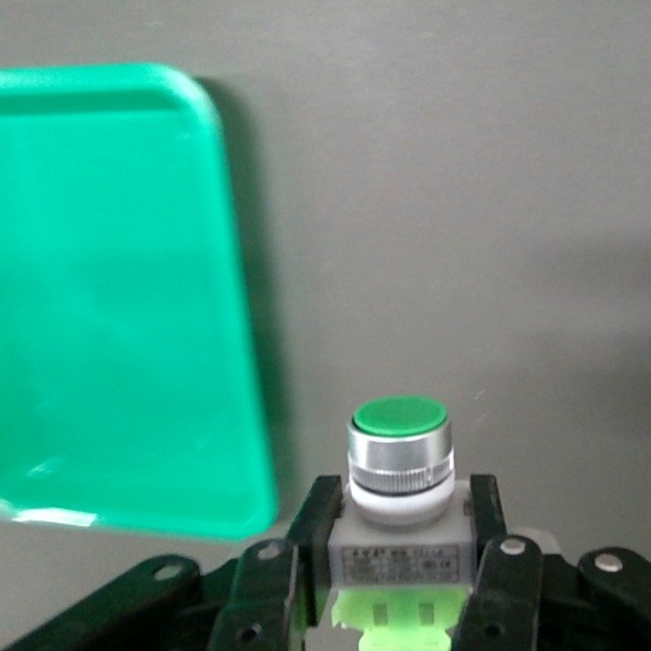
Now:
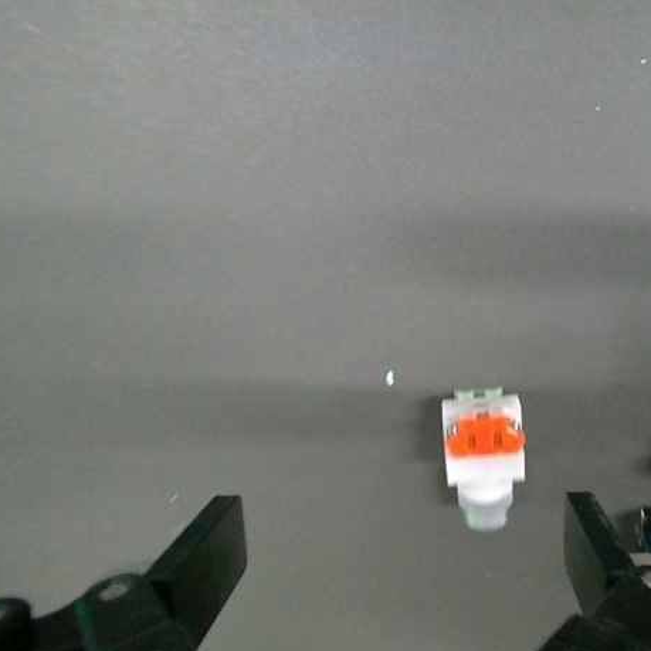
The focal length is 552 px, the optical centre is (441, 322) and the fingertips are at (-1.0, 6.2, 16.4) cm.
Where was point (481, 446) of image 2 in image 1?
out of view
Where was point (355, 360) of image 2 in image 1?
[636, 279]
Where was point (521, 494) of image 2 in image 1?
out of view
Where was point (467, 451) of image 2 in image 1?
out of view
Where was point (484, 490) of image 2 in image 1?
out of view
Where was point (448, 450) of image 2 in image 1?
out of view
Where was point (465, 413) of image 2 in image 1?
out of view
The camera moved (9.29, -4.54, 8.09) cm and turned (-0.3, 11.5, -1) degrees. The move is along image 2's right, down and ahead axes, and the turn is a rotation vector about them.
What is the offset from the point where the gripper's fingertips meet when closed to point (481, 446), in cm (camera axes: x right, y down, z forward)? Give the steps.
In image 1: out of view, so can't triangulate
Depth: about 25.0 cm
Right of the camera = (x - centre x) * depth / focal length = (481 - 441) * 25.0 / 552 = 1.8 cm
Down from the camera = (y - centre y) * depth / focal length = (446 - 322) * 25.0 / 552 = 5.6 cm
From the fingertips = (right, down, depth) - fingertips = (1.8, 5.6, 25.0) - (-1.0, 6.2, 16.4) = (2.8, -0.6, 8.6) cm
Between the fingers? no
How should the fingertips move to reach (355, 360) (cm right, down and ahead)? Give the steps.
In image 1: (636, 279)
Lens distortion: small
Corrected for the turn = (636, 279) rotated by (0.3, -11.5, 1) degrees = (519, 281)
Parallax in x = 519 - 355 = 164 px
Pixels from centre = 519 - 441 = 78 px
Depth = (focal length * move right - pixels from centre * move ahead) / parallax = (552 * 9.29 - 78 * 8.09) / 164 = (5128.08 - 631.02) / 164 = 4497.06 / 164 = 27.4 cm
Right of the camera = (x - centre x) * depth / focal length = (355 - 441) * 27.4 / 552 = -4.3 cm
Down from the camera = (y - centre y) * depth / focal length = (360 - 322) * 27.4 / 552 = 1.9 cm
From the fingertips = (right, down, depth) - fingertips = (-4.3, 1.9, 27.4) - (-1.0, 6.2, 16.4) = (-3.3, -4.3, 11.0) cm
Between the fingers? no
